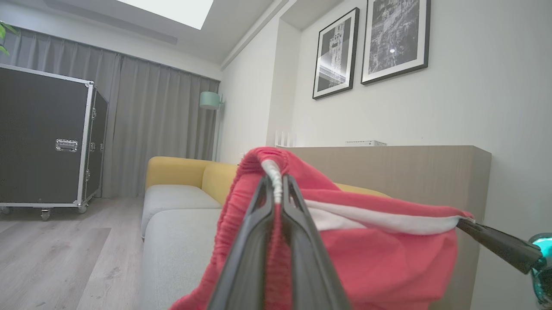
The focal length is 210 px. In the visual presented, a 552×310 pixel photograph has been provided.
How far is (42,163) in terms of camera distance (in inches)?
67.10

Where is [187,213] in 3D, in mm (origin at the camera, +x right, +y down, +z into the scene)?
(-568, 314, 1343)

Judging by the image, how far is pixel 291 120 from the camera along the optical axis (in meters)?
2.126

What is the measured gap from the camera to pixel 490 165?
864 mm

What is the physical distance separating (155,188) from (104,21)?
2.381m

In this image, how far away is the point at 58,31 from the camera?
2429 millimetres

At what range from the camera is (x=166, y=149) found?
3191mm

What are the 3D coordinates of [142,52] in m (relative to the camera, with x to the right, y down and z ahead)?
(-1.901, -1.601, 2.924)

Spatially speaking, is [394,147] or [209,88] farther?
[209,88]

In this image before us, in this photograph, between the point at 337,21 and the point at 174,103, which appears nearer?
the point at 337,21

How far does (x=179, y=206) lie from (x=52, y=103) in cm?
148.1

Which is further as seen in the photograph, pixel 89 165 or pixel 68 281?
pixel 89 165

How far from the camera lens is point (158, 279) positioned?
666 mm

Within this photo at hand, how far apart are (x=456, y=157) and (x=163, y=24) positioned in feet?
11.259

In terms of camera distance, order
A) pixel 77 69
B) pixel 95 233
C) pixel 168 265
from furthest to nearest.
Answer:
pixel 77 69 > pixel 95 233 > pixel 168 265

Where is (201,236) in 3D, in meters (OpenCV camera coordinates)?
(-0.355, 0.341, 0.994)

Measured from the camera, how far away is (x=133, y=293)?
3.400ft

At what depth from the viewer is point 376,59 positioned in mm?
1388

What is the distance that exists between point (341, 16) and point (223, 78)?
2252 millimetres

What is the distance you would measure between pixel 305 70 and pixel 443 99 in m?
1.279

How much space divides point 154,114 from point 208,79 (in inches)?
40.49

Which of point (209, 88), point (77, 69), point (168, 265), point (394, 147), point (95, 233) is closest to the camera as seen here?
point (168, 265)

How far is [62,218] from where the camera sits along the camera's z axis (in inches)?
72.22
